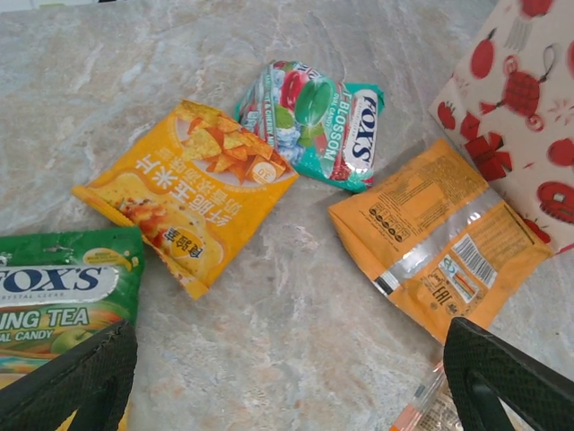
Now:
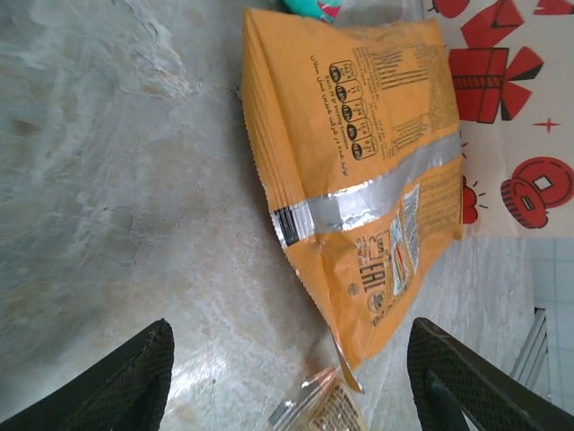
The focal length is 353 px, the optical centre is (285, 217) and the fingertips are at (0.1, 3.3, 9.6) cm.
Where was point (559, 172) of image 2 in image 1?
[560, 187]
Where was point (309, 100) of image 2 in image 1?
[366, 227]
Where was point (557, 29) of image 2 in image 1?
[496, 117]
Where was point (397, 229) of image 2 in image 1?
[452, 265]
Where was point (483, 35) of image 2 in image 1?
[470, 133]
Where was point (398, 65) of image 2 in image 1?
[407, 189]
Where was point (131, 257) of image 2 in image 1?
[315, 315]
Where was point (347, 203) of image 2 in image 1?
[406, 263]
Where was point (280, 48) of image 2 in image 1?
[345, 214]
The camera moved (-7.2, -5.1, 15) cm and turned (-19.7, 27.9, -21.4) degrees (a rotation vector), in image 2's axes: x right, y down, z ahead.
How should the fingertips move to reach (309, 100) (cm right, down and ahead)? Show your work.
Match in image 1: (366, 227)
Lens distortion: small
Without the rotation = (366, 227) rotated by (19.7, -27.9, 21.4) degrees = (207, 99)
Disparity in x = 207 - 309 = -102 px
Pixels from centre = 207 - 285 = -78 px
Depth = (focal length * move right - pixels from centre * move ahead) / disparity = (353 * (-7.2) - (-78) * 15) / (-102) = (-2541.6 - (-1170)) / (-102) = -1371.6 / (-102) = 13.4 cm
Right of the camera = (x - centre x) * depth / focal length = (309 - 285) * 13.4 / 353 = 0.9 cm
Down from the camera = (y - centre y) * depth / focal length = (100 - 217) * 13.4 / 353 = -4.4 cm
Offset = (right, down, depth) - fingertips = (0.9, -4.4, 13.4) - (0.1, 3.3, 9.6) = (0.8, -7.7, 3.8) cm
Between the fingers? no
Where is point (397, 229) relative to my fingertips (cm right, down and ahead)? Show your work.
Match in image 1: (452, 265)
Lens distortion: small
Without the rotation = (452, 265) rotated by (19.7, -27.9, 21.4) degrees = (267, 166)
Disparity in x = 267 - 397 = -130 px
Pixels from centre = 267 - 285 = -18 px
Depth = (focal length * move right - pixels from centre * move ahead) / disparity = (353 * (-7.2) - (-18) * 15) / (-130) = (-2541.6 - (-270)) / (-130) = -2271.6 / (-130) = 17.5 cm
Right of the camera = (x - centre x) * depth / focal length = (397 - 285) * 17.5 / 353 = 5.6 cm
Down from the camera = (y - centre y) * depth / focal length = (229 - 217) * 17.5 / 353 = 0.6 cm
Offset = (right, down, depth) - fingertips = (5.6, 0.6, 17.5) - (0.1, 3.3, 9.6) = (5.5, -2.7, 7.9) cm
Between the fingers? no
